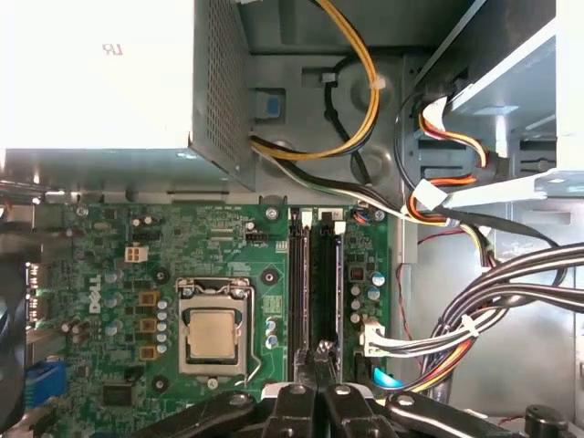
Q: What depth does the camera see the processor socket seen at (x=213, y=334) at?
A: 24.3 cm
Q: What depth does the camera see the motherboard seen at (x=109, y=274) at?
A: 24.9 cm
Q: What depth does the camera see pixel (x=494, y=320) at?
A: 18.6 cm
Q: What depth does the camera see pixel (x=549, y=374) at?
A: 26.5 cm
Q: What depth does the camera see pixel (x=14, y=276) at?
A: 19.4 cm
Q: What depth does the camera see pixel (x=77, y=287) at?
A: 25.2 cm
